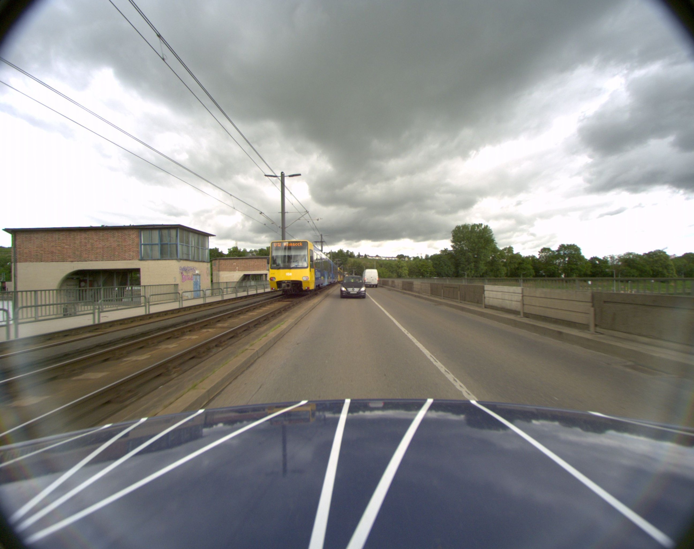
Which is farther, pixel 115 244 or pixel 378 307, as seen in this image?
pixel 115 244

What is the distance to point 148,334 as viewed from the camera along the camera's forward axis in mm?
6035

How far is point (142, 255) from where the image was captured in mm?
17590

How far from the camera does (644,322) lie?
14.0ft

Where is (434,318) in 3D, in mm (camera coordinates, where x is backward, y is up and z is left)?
(-9450, -1582, -3355)

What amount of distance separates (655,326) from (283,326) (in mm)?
7871

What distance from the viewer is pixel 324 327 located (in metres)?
8.02

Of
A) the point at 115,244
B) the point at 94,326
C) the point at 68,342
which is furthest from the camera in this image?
the point at 115,244

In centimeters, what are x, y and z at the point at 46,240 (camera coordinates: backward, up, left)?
(-1752, 263, 2171)

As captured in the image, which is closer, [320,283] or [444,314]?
[444,314]

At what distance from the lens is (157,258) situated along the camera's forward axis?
1755 cm

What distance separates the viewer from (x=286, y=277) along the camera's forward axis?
14385 mm

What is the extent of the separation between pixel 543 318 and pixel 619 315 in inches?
71.0

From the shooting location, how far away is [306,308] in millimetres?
11394

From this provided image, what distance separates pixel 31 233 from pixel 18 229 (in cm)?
61

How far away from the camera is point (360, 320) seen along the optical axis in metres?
9.04

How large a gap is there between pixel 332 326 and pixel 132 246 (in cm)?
1805

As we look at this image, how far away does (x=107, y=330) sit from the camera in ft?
24.7

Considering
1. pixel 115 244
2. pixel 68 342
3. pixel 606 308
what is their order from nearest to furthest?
1. pixel 606 308
2. pixel 68 342
3. pixel 115 244

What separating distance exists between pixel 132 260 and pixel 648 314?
24563mm

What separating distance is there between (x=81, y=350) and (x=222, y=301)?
42.6 ft

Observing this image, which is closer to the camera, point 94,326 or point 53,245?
point 94,326

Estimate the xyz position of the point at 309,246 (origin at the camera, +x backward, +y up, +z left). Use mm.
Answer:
(-14837, 1863, 2356)
